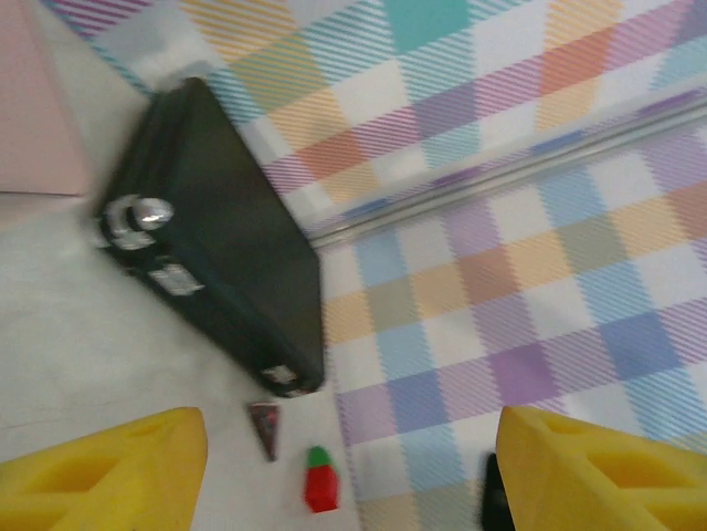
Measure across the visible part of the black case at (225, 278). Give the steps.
True size ≈ 30.1 cm
Edge pixels: (134, 137), (300, 393)
Size in the image = √((300 - 134)² + (393 - 137)²) = 305 px
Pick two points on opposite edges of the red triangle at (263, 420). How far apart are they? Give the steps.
True size ≈ 4.5 cm
Edge pixels: (263, 403), (263, 448)
Size in the image = 448 - 403 = 45 px
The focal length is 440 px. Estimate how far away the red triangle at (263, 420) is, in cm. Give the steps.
Distance from the camera = focal length · true size / size in the image = 440 · 4.5 / 45 = 44.0 cm
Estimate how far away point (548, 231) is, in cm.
74.8
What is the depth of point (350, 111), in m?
0.571
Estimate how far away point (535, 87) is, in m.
0.609
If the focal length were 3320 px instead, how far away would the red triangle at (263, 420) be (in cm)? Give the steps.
Distance from the camera = focal length · true size / size in the image = 3320 · 4.5 / 45 = 332.0 cm
